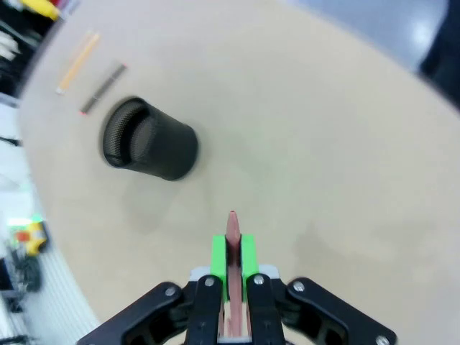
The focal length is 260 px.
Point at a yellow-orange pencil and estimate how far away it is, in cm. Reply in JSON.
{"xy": [82, 57], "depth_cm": 50.0}
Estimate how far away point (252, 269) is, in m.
0.118
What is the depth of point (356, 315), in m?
0.081
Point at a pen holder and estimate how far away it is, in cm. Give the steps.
Position in the image: (163, 156)
Endpoints: (143, 172), (158, 109)
Apparent size = sqrt((158 - 143)^2 + (172 - 109)^2) = 65 px
Real size ≈ 7.2 cm
Distance from the camera = focal length * real size / apparent size = 260 * 7.2 / 65 = 28.8 cm
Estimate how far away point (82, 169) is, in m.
0.436
